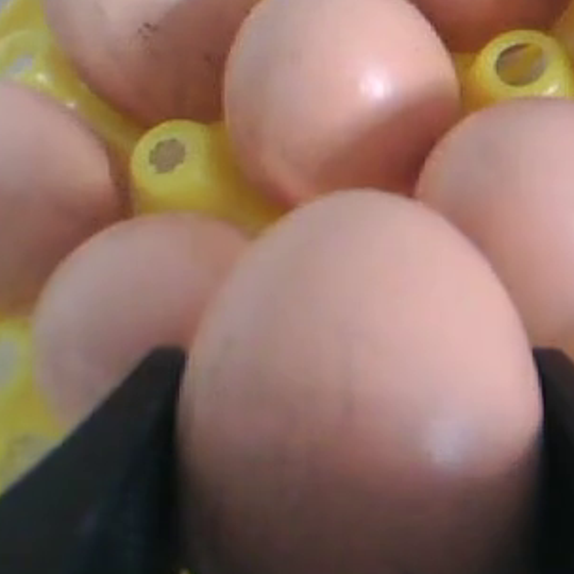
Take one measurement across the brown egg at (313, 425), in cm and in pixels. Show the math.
True span ≈ 3.8 cm
Edge pixels: (180, 425), (540, 425)
Apparent span = 540 − 180 = 360 px
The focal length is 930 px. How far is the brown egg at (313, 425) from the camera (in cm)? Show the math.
Distance from the camera = focal length × true span / apparent span = 930 × 3.8 / 360 = 9.8 cm
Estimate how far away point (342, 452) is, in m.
0.09
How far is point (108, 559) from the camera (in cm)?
8.3
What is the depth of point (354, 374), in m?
0.09
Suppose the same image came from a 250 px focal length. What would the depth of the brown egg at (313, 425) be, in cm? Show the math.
Distance from the camera = focal length × true span / apparent span = 250 × 3.8 / 360 = 2.6 cm
